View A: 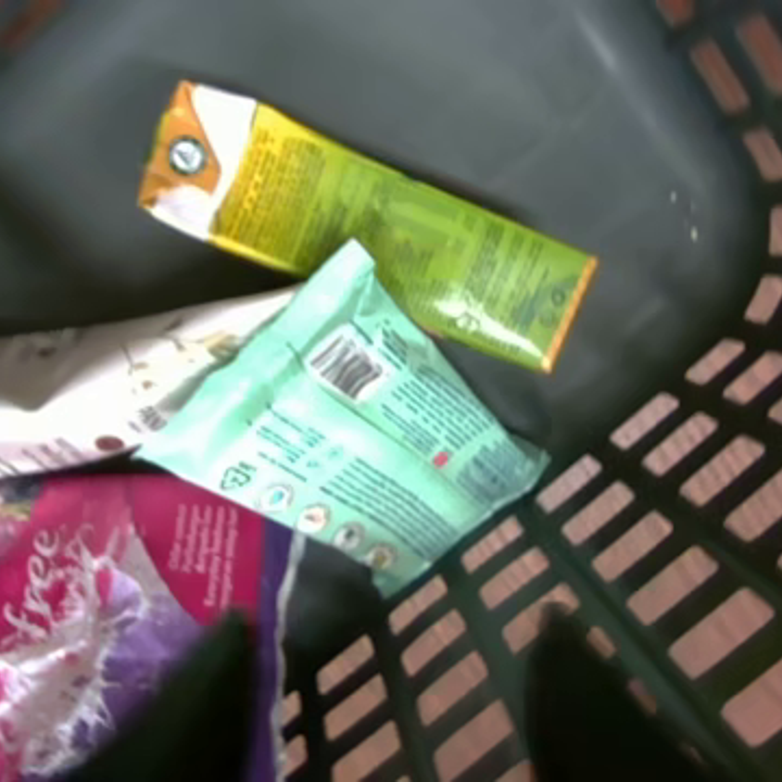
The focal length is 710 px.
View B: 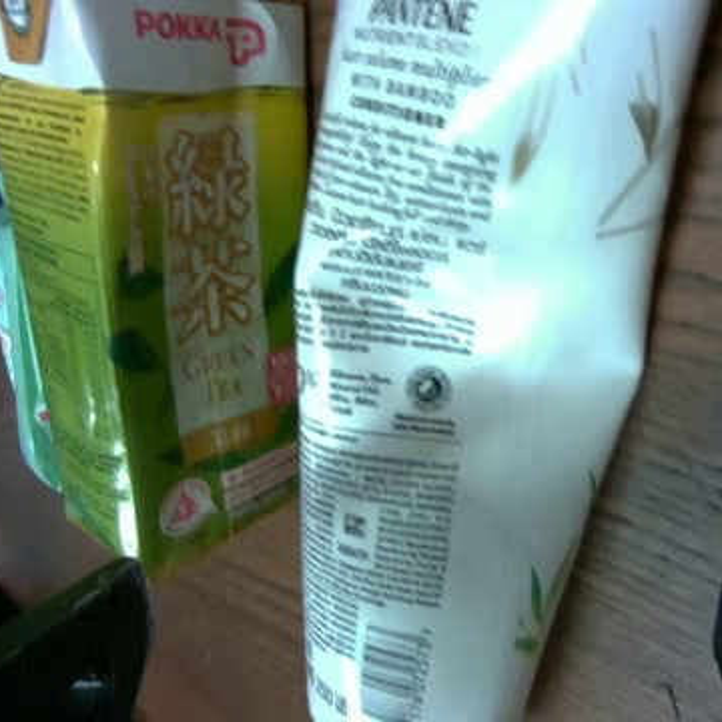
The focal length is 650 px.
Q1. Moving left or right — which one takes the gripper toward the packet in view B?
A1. Right

